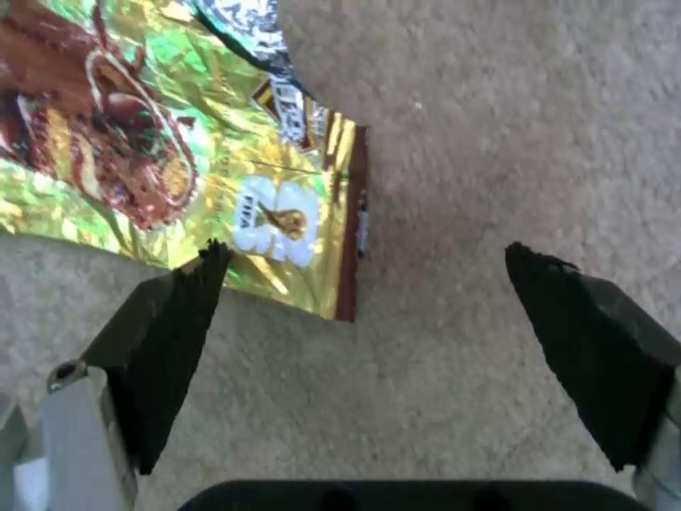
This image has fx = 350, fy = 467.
What is the depth value of the wrapper at column 163, row 156 (metres)? Format: JSON
Answer: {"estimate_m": 0.122}
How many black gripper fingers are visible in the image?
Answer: Two
Pixel column 136, row 201 — depth (metres)? Format: JSON
Answer: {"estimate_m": 0.124}
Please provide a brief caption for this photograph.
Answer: Shiny gold wrapper beside an open gripper
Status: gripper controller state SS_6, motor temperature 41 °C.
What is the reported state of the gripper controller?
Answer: SS_6
How far is it from pixel column 373, row 227 over to pixel column 541, row 203 (metres)? Format: JSON
Answer: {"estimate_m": 0.061}
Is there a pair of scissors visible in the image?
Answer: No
